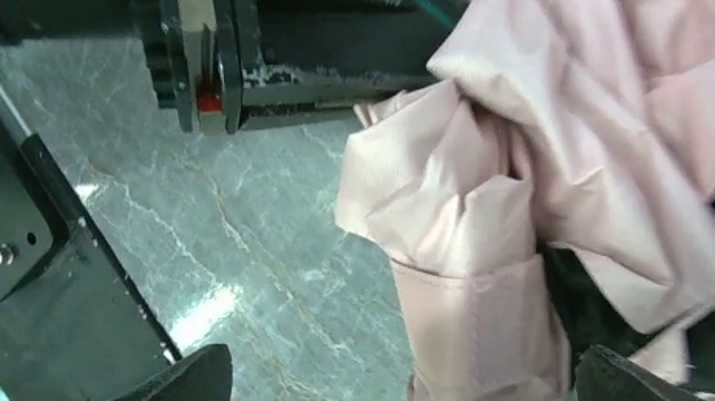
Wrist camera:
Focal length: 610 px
**Question:** what sideways move puts the gripper in line with the pink fabric @ (624, 51)?
**Answer:** Right 5.6 centimetres.

